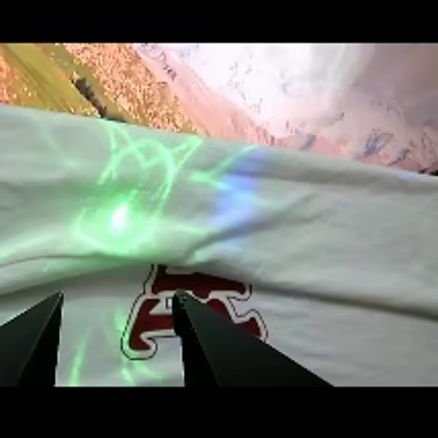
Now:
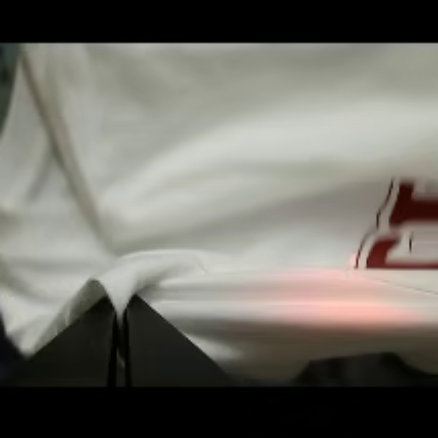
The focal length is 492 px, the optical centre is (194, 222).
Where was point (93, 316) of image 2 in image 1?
on the gripper
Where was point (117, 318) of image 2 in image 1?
on the gripper
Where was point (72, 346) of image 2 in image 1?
on the gripper
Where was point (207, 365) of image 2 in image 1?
on the gripper
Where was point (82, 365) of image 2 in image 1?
on the gripper
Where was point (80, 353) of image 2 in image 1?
on the gripper
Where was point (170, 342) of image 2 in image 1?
on the gripper
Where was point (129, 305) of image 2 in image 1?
on the gripper
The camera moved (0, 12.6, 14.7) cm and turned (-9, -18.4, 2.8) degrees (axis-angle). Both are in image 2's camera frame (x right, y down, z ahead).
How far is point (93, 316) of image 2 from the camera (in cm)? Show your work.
In image 1: it moves with the camera, so can't triangulate
Depth by eye: about 13.7 cm
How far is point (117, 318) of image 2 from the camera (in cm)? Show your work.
In image 1: it moves with the camera, so can't triangulate
Depth by eye: about 13.9 cm
